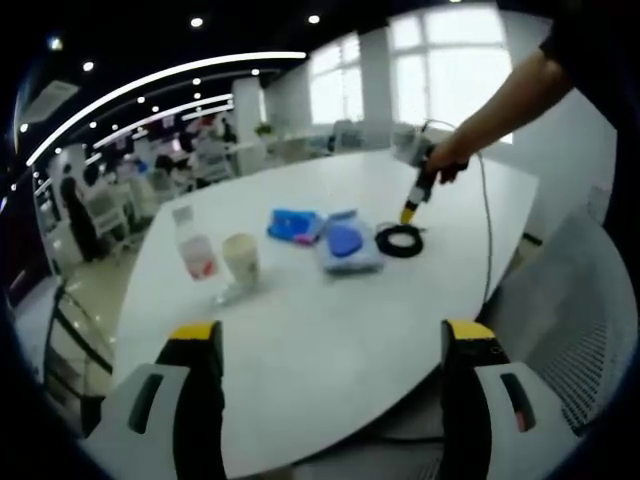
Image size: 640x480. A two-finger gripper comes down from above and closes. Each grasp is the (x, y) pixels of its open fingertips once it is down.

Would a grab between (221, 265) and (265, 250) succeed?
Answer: Yes

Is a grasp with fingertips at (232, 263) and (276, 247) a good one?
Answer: No

